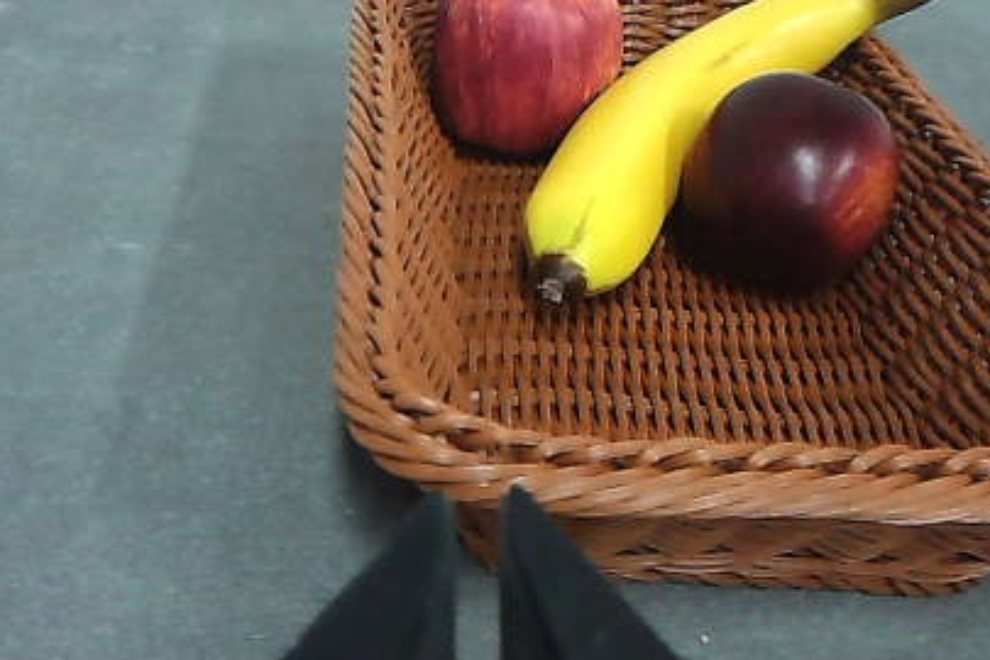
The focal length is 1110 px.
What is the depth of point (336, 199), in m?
0.400
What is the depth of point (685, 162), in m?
0.362
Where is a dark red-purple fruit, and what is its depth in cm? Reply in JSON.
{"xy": [795, 174], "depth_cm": 32.8}
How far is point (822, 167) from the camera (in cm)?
32.6
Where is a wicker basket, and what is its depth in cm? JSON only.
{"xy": [778, 451], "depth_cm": 21.7}
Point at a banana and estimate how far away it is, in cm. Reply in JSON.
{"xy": [680, 118], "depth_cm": 36.9}
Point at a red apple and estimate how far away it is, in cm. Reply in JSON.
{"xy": [526, 45], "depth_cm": 38.0}
